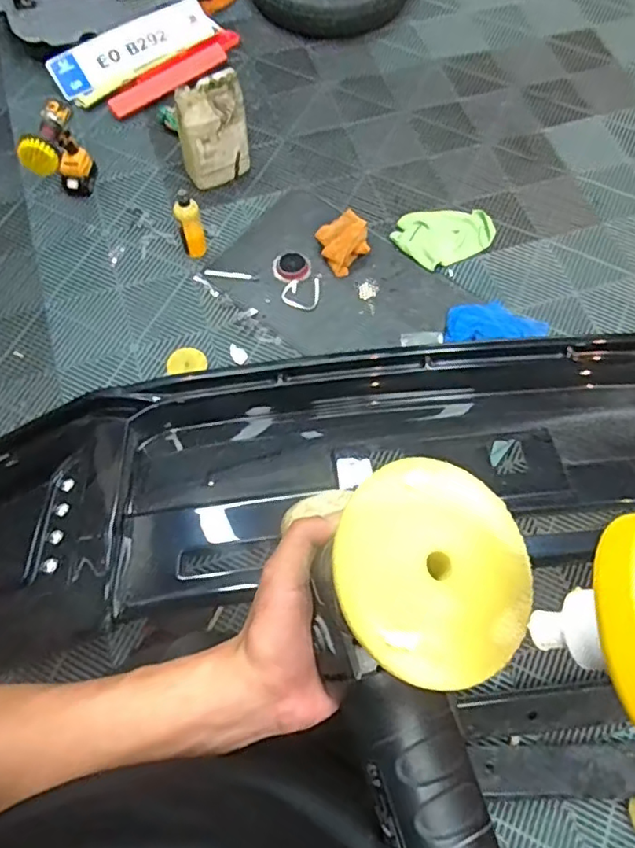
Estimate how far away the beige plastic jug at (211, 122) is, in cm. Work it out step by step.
Edge pixels: (204, 77), (222, 186)
Actual size ≈ 31.3 cm
Size in the image = √((222 - 204)² + (186 - 77)²) = 110 px
Focal length ≈ 580 px
Distance = focal length × actual size / size in the image = 580 × 31.3 / 110 = 165.0 cm
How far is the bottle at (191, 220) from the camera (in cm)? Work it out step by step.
Edge pixels: (179, 190), (201, 258)
Actual size ≈ 19.1 cm
Size in the image = √((201 - 179)² + (258 - 190)²) = 71 px
Distance = focal length × actual size / size in the image = 580 × 19.1 / 71 = 156.0 cm
